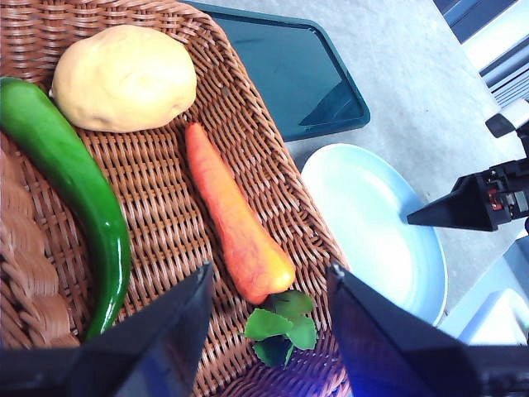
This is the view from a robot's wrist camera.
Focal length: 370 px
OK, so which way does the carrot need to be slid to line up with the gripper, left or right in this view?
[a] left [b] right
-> [b]
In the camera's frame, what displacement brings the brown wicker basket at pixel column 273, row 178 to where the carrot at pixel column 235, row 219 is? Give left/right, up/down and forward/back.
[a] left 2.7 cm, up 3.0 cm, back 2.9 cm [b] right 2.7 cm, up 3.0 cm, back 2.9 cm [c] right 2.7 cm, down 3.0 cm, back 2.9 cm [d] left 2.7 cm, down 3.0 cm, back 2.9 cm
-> [d]
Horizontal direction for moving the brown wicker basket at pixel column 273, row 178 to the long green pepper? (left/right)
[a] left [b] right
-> [a]
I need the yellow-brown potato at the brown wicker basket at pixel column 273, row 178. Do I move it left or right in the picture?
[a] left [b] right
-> [b]
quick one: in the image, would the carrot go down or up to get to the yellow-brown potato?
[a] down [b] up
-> [b]
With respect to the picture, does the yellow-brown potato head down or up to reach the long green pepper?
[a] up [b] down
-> [b]
